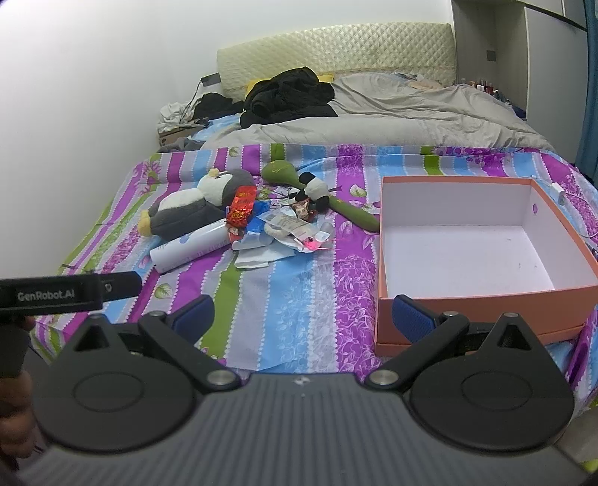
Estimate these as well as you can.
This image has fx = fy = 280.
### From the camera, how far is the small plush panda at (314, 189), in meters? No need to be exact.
0.64 m

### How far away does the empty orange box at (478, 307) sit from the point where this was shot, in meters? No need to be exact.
0.25 m

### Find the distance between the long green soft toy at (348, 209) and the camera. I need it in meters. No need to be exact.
0.62 m

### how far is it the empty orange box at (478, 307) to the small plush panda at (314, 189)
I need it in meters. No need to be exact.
0.46 m

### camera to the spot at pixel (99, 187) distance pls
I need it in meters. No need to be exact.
1.27 m

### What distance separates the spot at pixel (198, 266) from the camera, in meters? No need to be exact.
0.58 m

